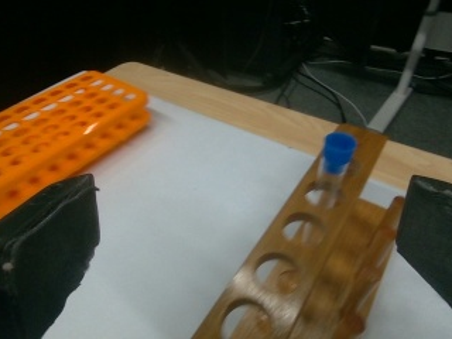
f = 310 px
Side to side, the width of the blue cap is about 14 millimeters.
Measured end to end, the blue cap is approximately 22 millimeters.
